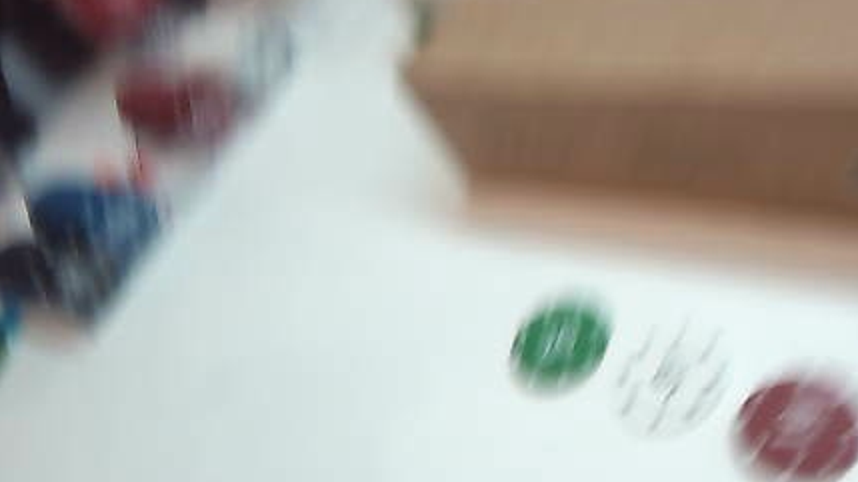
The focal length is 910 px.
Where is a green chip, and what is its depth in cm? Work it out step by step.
Location: (557, 351)
Endpoints: (524, 382), (596, 310)
Size in pixels = √((596 − 524)² + (382 − 310)²) = 102 px
Real size ≈ 3.9 cm
Distance from the camera = focal length × real size / size in pixels = 910 × 3.9 / 102 = 34.8 cm
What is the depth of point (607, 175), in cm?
34.7
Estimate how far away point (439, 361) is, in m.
0.36
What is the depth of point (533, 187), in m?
0.38
